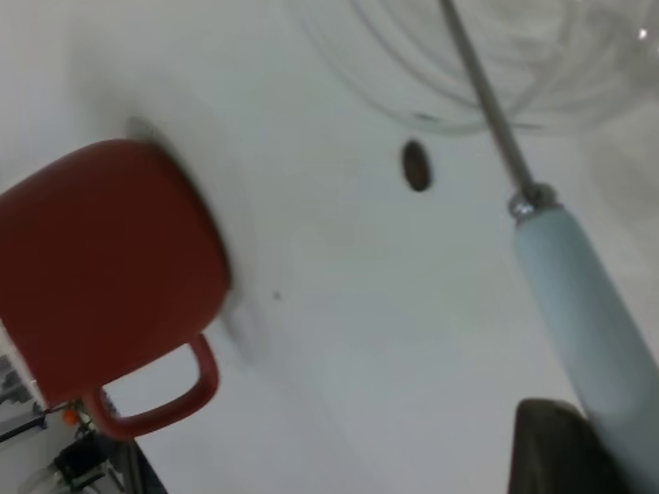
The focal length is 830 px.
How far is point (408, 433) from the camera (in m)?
0.280
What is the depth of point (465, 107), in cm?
17.2
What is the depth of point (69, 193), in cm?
31.7
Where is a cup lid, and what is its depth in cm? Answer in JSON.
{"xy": [546, 19], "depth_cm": 14.3}
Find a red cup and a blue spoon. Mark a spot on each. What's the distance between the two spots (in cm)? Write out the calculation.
Red cup: at (88, 266), depth ≈ 30.7 cm
Blue spoon: at (602, 333), depth ≈ 10.4 cm
Gap across the image ≈ 11.4 cm
Depth gap = 30.7 − 10.4 = 20.3 cm
Total distance = √(gap across the image² + depth gap²) = √(11.4² + 20.3²) = 23.3 cm
